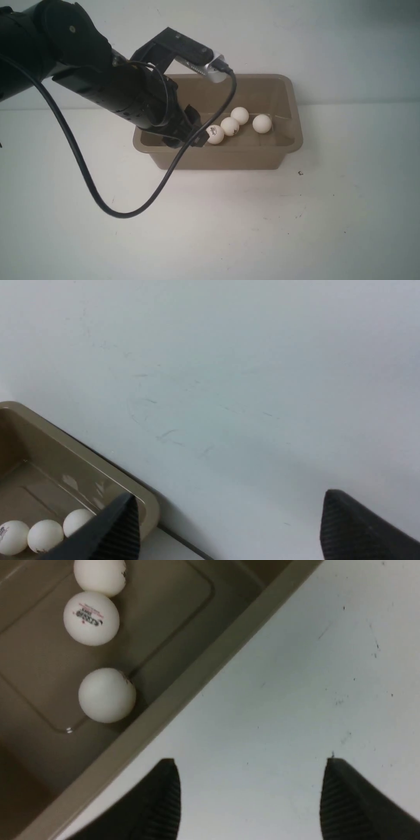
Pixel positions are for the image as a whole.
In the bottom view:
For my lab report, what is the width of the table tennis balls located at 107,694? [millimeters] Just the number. 38
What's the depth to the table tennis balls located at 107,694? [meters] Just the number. 0.274
